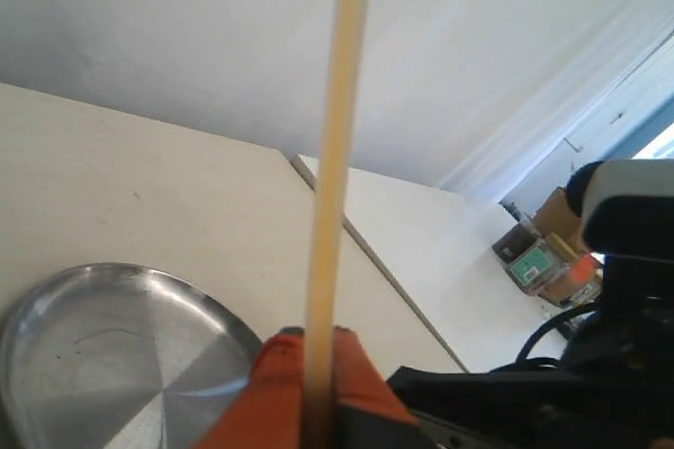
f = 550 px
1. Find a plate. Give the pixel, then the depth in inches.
[89, 347], 17.3 in
